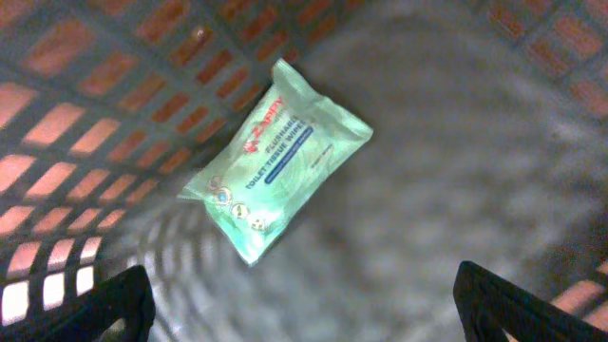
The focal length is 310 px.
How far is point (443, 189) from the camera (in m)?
0.218
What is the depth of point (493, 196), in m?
0.211
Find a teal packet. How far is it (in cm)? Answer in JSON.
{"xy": [300, 134], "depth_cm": 21.1}
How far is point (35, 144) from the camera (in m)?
0.144
